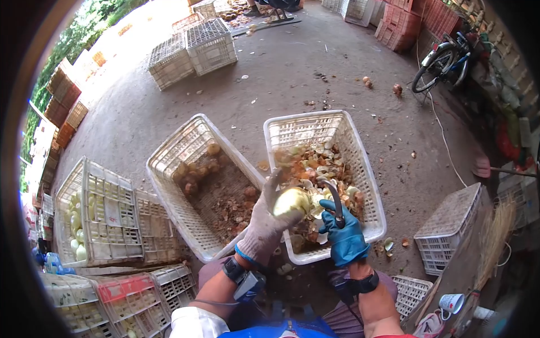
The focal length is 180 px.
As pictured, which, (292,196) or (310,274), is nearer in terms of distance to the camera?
(292,196)

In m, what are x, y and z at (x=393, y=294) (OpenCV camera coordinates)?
(0.284, 0.296, 0.250)

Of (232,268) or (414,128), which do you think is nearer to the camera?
(232,268)

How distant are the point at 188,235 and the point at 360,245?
54.6 centimetres

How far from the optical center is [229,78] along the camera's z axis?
1141 mm

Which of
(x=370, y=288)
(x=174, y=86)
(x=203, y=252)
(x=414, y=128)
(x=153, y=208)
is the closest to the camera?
(x=370, y=288)

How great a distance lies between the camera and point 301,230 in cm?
58.9

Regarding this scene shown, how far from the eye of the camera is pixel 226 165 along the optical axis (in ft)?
2.901

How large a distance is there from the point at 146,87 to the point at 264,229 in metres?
1.704

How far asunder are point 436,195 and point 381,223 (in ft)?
2.531

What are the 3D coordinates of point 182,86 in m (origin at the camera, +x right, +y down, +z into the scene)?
(-0.696, -0.641, 1.133)

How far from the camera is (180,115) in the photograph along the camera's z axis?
3.463ft

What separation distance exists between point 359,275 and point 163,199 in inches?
26.42

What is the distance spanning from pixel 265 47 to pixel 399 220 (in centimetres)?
164.9

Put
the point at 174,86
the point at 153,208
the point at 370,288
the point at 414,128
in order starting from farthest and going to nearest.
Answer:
the point at 174,86 > the point at 414,128 > the point at 153,208 > the point at 370,288

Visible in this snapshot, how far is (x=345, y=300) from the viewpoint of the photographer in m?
0.273

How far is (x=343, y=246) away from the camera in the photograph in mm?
287

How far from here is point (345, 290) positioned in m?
0.275

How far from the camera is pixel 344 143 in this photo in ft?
2.368

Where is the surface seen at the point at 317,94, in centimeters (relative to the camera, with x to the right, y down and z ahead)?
(30.1, -48.8, 103.4)

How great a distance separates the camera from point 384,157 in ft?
2.837

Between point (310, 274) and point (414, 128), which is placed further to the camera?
point (414, 128)

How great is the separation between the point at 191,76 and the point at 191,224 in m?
1.155
